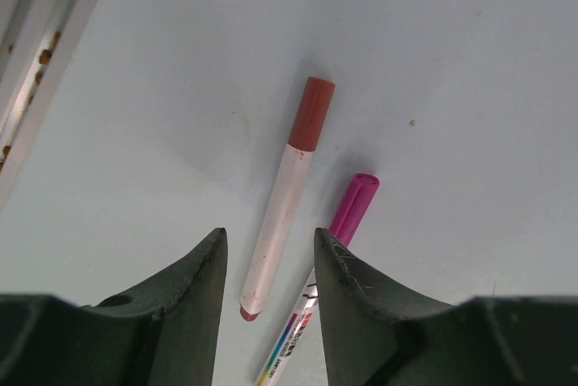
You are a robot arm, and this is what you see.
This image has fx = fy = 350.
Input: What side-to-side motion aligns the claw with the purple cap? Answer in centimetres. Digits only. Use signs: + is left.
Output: -4.2
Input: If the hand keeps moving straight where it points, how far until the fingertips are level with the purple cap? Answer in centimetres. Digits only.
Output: 1.9
